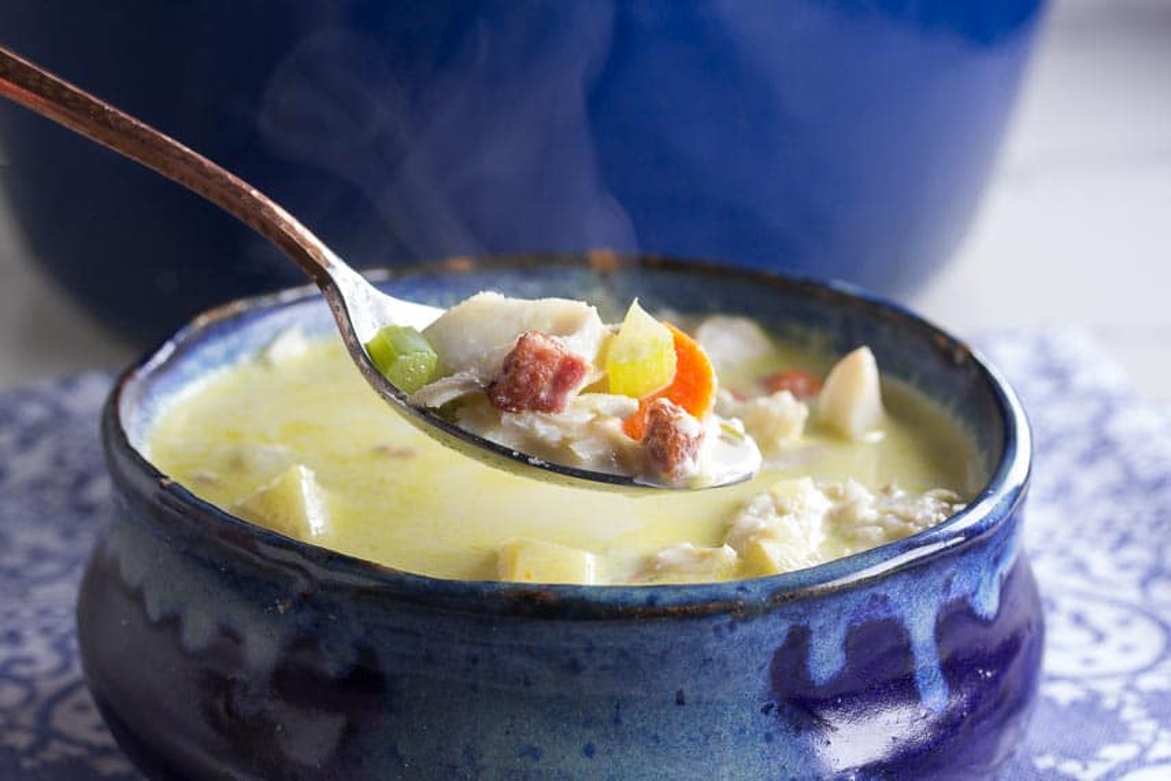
Input: how wide the diced ham at pixel (537, 376) is? A rough figure will do.
Output: 0.01 meters
Input: If you measured the rustic glazed bowl at pixel (564, 652) with a tape, what would you get along its longest side? A rough figure will do.
Output: 0.13 meters
Input: How far should the jaws open to grab the chopped celery at pixel (640, 355)? A rough figure will do.
Output: 0.01 meters
Input: Find the distance between the diced ham at pixel (537, 376) and the camera. A rough figure will do.
Output: 0.36 meters
